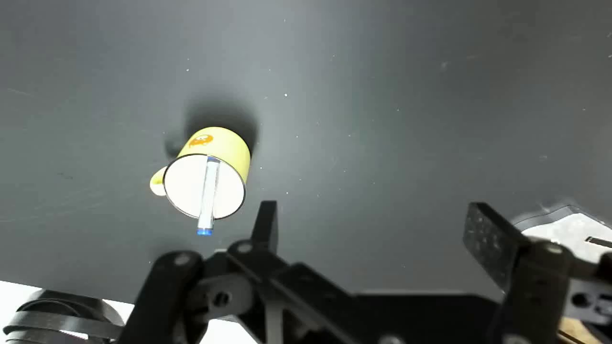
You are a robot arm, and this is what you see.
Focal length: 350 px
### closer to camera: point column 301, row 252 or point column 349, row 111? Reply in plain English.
Comparing point column 301, row 252 with point column 349, row 111, the nearer to the camera is point column 349, row 111.

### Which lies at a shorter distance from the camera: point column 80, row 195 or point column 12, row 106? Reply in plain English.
Weighing point column 80, row 195 against point column 12, row 106 for camera distance, the nearer is point column 12, row 106.

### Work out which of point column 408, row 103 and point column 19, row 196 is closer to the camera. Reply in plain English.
Looking at point column 408, row 103 and point column 19, row 196, the camera sits closer to point column 408, row 103.

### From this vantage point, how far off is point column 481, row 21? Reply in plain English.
The depth of point column 481, row 21 is 393 millimetres.

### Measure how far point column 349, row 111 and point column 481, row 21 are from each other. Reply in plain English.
The distance from point column 349, row 111 to point column 481, row 21 is 176 millimetres.

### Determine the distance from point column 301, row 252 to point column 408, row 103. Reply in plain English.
Going straight from point column 301, row 252 to point column 408, row 103 covers 302 millimetres.

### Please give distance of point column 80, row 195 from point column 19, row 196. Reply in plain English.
From point column 80, row 195 to point column 19, row 196 it is 91 millimetres.

